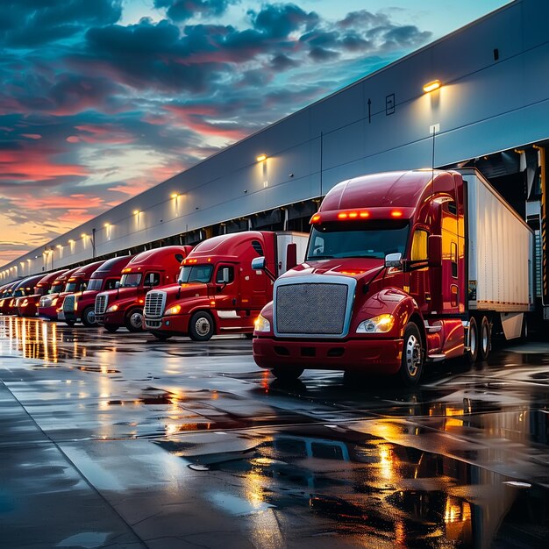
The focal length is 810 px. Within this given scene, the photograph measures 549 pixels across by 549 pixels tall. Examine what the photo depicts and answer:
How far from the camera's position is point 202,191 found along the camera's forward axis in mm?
56000

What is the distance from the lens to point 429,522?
4758mm

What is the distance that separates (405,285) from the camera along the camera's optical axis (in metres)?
13.0

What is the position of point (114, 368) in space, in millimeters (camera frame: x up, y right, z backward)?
(-1754, -2977, -15125)

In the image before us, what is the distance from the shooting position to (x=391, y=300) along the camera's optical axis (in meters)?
12.1

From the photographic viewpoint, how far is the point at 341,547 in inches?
168

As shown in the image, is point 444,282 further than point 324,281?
Yes

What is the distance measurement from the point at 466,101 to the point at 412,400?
755 inches

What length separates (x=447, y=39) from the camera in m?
28.3

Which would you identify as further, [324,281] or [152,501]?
[324,281]

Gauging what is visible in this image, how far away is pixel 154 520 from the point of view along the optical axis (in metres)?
4.74

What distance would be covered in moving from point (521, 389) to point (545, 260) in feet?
45.0

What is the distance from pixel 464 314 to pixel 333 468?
9970mm

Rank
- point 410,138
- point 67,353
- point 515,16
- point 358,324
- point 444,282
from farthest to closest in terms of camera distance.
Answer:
point 410,138 > point 515,16 > point 67,353 > point 444,282 > point 358,324

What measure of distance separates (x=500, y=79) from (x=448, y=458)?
70.9ft

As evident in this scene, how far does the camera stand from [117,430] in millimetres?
7977

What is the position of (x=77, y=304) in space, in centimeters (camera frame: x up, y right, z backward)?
(-143, -931, -3844)

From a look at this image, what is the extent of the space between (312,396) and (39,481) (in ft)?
18.7

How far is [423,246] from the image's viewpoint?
1357cm

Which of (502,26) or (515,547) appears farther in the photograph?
(502,26)

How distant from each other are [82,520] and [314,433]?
11.5 ft

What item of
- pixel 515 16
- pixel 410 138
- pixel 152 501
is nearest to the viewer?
pixel 152 501

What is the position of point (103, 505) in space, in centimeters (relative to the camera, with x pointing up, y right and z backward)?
(-144, -106, -507)
